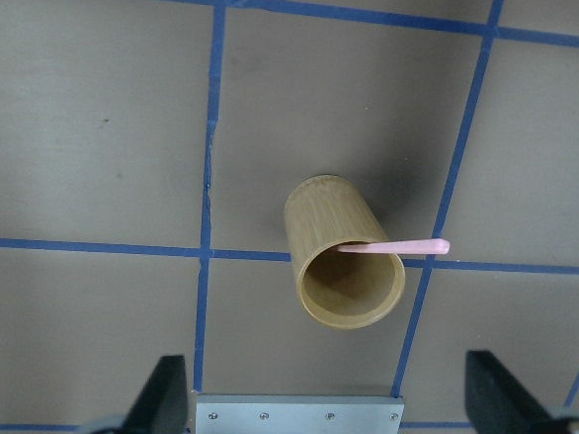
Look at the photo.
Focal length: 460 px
Question: Follow the gripper's pointing line: does it get within 2.7 centimeters of the cylinder at (347,290)? True or false?
Answer: False

Question: How far ahead along the tool axis is the cylinder at (347,290) from the TCP in cm? Leave out the unit.
Answer: 21.6

